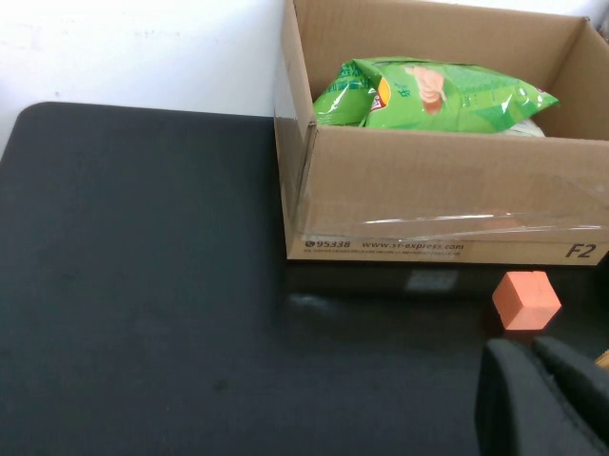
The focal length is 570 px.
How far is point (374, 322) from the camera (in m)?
0.49
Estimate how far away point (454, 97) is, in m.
0.47
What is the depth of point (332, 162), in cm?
43.0
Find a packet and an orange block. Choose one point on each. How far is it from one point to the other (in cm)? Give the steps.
Packet: pixel (420, 94), depth ≈ 46.1 cm
Orange block: pixel (525, 299), depth ≈ 49.1 cm
Difference across the image ≈ 19.3 cm
Depth difference = 49.1 - 46.1 = 3.0 cm
Distance = sqrt(difference across the image^2 + depth difference^2) = sqrt(19.3^2 + 3.0^2) = 19.5 cm
